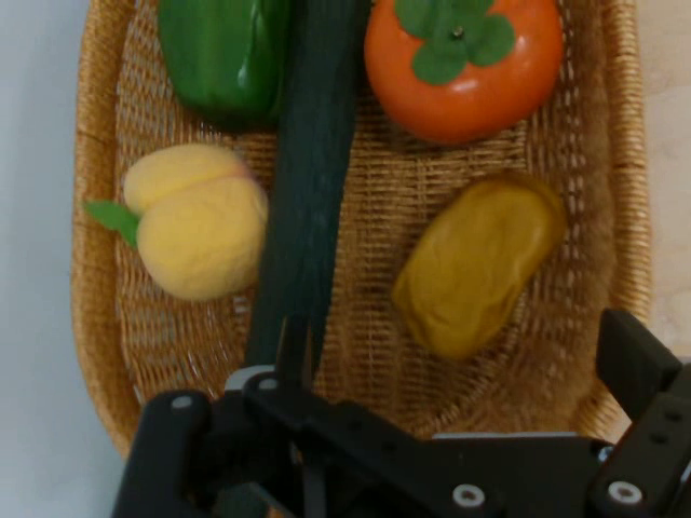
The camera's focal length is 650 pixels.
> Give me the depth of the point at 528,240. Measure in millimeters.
roughly 284 mm
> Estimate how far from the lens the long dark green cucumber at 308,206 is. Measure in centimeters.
roughly 31.2 cm
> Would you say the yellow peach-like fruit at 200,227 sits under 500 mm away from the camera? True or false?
true
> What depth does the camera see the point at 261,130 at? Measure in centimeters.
roughly 37.0 cm
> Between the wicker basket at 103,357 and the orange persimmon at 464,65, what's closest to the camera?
the orange persimmon
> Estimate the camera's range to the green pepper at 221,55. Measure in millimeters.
roughly 328 mm
